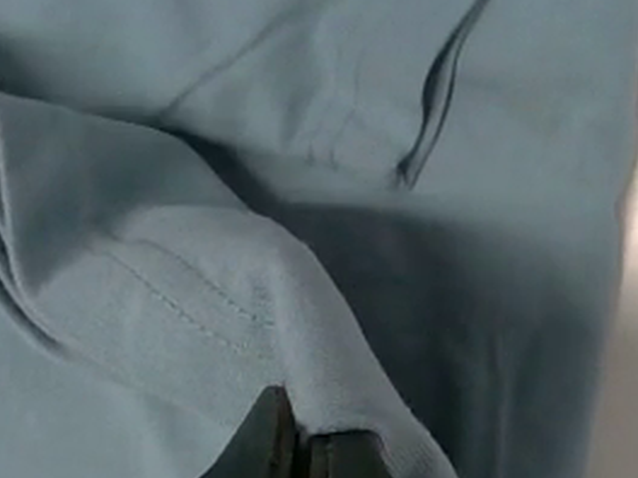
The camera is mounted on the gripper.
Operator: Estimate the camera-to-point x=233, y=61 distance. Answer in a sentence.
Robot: That's 0.233 meters.
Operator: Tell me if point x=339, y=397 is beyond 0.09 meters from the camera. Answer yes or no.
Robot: yes
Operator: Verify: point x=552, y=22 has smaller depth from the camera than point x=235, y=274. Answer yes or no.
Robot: no
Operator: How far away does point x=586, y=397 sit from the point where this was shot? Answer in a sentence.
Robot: Point x=586, y=397 sits about 0.211 meters away.
